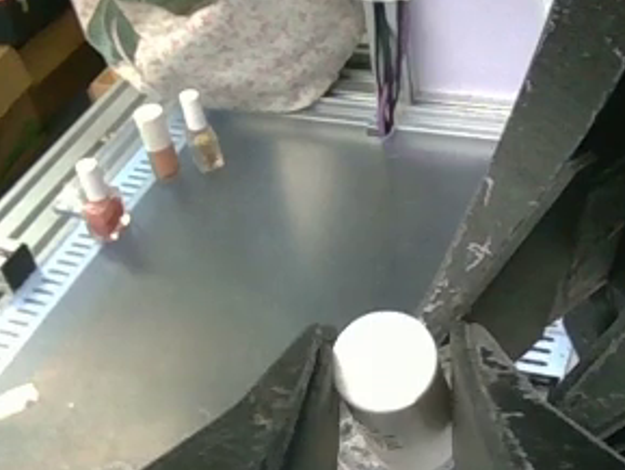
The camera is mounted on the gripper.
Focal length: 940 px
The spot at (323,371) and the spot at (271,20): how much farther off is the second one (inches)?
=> 27.0
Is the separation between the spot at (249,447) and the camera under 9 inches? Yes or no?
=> yes
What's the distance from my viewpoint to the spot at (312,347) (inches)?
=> 5.0
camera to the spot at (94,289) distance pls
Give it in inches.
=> 28.5
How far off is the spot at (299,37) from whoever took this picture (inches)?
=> 32.5
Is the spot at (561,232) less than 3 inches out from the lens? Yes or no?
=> no
